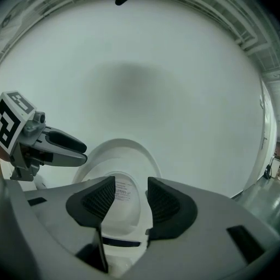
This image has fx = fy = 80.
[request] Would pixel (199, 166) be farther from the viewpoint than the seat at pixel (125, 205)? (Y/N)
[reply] Y
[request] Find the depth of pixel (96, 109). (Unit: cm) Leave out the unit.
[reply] 32.7
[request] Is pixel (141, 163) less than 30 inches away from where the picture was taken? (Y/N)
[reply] Y
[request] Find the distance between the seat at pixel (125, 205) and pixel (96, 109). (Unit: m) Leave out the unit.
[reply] 0.464
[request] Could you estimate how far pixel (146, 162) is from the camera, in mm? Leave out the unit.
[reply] 344
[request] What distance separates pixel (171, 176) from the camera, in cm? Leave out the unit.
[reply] 42.1
